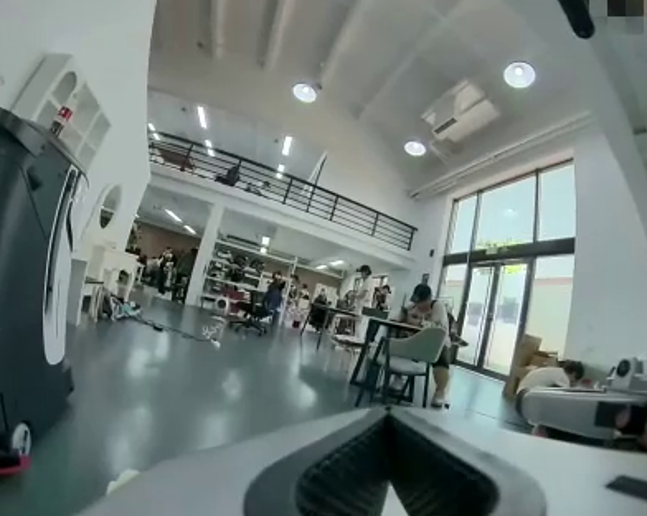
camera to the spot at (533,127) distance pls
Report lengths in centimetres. 365 cm
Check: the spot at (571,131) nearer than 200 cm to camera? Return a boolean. False
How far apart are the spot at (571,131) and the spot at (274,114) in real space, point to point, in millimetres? 7085 mm
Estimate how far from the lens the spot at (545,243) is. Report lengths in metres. 3.45 m
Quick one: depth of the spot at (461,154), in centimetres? 583 cm
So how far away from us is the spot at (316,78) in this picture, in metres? 6.11 m
